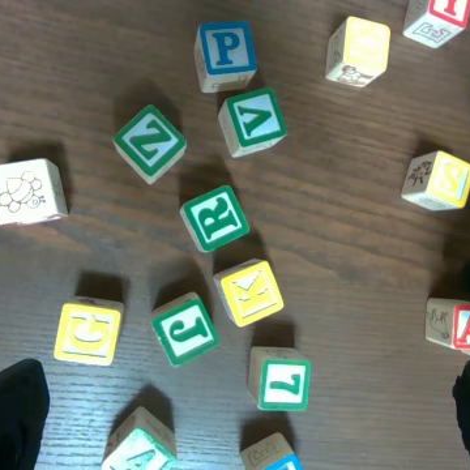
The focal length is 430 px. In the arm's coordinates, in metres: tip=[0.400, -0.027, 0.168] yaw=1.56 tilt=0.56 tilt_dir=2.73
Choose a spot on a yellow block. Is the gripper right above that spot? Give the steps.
Yellow block: at (90, 317)
Spot straight below the gripper: (184, 308)
Gap right in the picture ≈ -0.050 m
Gap up in the picture ≈ -0.005 m
Picture right, in the arm's axes = (cos(yaw), sin(yaw)) = (cos(1.56), sin(1.56)) = (0.011, 1.000)
Picture up, in the arm's axes = (-sin(yaw), cos(yaw)) = (-1.000, 0.011)
Move = gap right · picture right + gap up · picture up = -0.050 · (0.011, 1.000) + (-0.005) · (-1.000, 0.011) = (0.004, -0.050) m
New position = tip + move = (0.400, -0.027) + (0.004, -0.050) = (0.404, -0.077) m
Distance to move = √(0.004² + (-0.050)²) = 0.050 m
Lined up (within 0.02 m)? 0.050 ≥ 0.02, so no
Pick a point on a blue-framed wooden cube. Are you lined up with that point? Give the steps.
Blue-framed wooden cube: at (223, 50)
Spot straight below the gripper: (184, 308)
Gap right in the picture ≈ 0.019 m
Gap up in the picture ≈ 0.147 m
Picture right, in the arm's axes = (cos(yaw), sin(yaw)) = (cos(1.56), sin(1.56)) = (0.011, 1.000)
Picture up, in the arm's axes = (-sin(yaw), cos(yaw)) = (-1.000, 0.011)
Move = gap right · picture right + gap up · picture up = 0.019 · (0.011, 1.000) + 0.147 · (-1.000, 0.011) = (-0.147, 0.021) m
New position = tip + move = (0.400, -0.027) + (-0.147, 0.021) = (0.253, -0.006) m
Distance to move = √((-0.147)² + 0.021²) = 0.148 m
Lined up (within 0.02 m)? 0.148 ≥ 0.02, so no
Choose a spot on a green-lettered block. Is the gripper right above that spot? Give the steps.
Green-lettered block: at (212, 213)
Spot straight below the gripper: (184, 308)
Gap right in the picture ≈ 0.014 m
Gap up in the picture ≈ 0.053 m
Picture right, in the arm's axes = (cos(yaw), sin(yaw)) = (cos(1.56), sin(1.56)) = (0.011, 1.000)
Picture up, in the arm's axes = (-sin(yaw), cos(yaw)) = (-1.000, 0.011)
Move = gap right · picture right + gap up · picture up = 0.014 · (0.011, 1.000) + 0.053 · (-1.000, 0.011) = (-0.053, 0.015) m
New position = tip + move = (0.400, -0.027) + (-0.053, 0.015) = (0.347, -0.012) m
Distance to move = √((-0.053)² + 0.015²) = 0.055 m
Lined up (within 0.02 m)? 0.055 ≥ 0.02, so no
